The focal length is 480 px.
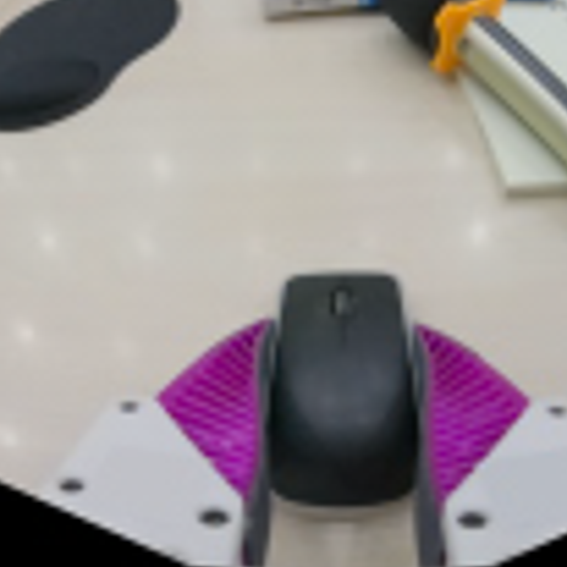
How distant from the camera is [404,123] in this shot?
0.288 m

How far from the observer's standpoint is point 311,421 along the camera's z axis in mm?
140

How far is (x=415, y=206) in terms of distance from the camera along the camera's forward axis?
9.96 inches

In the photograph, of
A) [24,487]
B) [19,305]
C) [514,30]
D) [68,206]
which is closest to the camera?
[24,487]

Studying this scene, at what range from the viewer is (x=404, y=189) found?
0.260 metres

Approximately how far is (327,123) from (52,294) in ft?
0.643

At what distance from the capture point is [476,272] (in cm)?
22.9

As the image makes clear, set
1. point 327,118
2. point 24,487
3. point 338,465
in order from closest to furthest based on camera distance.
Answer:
point 338,465, point 24,487, point 327,118

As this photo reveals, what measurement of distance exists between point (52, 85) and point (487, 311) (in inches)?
12.85

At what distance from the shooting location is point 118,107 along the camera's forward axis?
0.314 meters

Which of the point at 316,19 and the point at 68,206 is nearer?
the point at 68,206

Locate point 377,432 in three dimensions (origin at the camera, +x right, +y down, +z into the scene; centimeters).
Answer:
(2.6, 4.5, 13.7)

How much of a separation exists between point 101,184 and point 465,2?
0.262 m

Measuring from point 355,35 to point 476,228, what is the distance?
0.206 metres

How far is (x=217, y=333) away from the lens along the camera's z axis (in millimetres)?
223

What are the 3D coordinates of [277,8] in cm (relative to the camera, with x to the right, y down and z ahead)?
(-0.9, -22.4, 35.1)

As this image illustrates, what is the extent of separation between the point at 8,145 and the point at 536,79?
36.0cm

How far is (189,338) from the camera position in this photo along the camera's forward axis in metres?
0.222

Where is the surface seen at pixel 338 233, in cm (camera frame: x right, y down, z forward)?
(2.8, -2.5, 24.8)

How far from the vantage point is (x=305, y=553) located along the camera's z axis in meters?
0.169

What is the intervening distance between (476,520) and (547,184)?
0.228 meters

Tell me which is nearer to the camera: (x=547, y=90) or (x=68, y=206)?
(x=547, y=90)

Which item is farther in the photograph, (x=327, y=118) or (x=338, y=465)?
(x=327, y=118)
